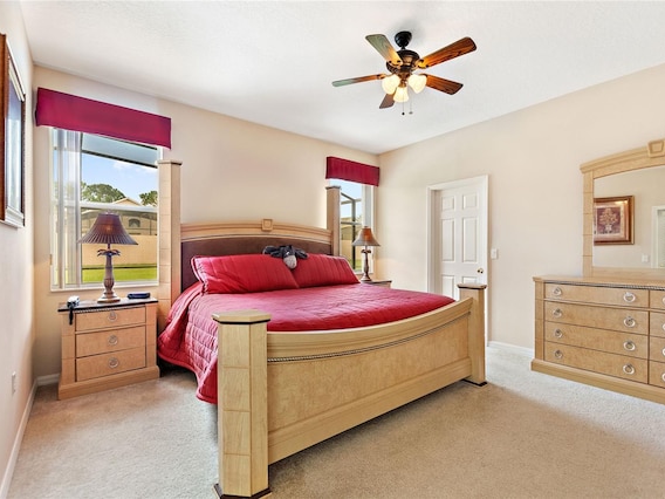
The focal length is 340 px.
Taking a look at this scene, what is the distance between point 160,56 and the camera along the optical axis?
2737 mm

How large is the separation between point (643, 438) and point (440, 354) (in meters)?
1.24

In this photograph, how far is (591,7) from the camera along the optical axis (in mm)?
2096

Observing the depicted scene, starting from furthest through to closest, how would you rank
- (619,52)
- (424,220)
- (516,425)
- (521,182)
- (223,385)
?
(424,220) > (521,182) > (619,52) > (516,425) > (223,385)

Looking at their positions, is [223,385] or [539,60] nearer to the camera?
[223,385]

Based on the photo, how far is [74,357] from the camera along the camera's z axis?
2.58 meters

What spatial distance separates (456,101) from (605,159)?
1.48 meters

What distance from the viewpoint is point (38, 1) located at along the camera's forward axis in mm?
2186

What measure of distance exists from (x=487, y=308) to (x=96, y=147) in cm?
441

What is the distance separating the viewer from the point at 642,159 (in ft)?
9.35

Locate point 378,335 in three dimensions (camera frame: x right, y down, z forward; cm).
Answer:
(28, 52, 204)

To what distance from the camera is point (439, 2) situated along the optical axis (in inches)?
82.4

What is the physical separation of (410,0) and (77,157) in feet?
9.93

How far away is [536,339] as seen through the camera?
316 centimetres

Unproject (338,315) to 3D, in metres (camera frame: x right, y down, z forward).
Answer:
(0.04, 0.40, 2.03)

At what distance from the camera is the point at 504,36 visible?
240 centimetres

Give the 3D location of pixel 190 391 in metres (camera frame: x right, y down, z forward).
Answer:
(-1.11, 1.11, 2.68)

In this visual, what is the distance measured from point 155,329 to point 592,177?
4.21 meters

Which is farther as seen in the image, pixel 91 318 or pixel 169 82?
pixel 169 82

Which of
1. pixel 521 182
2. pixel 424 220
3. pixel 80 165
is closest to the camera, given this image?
pixel 80 165

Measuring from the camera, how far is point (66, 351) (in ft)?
8.39

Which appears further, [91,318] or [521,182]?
[521,182]

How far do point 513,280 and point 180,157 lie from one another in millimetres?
3848
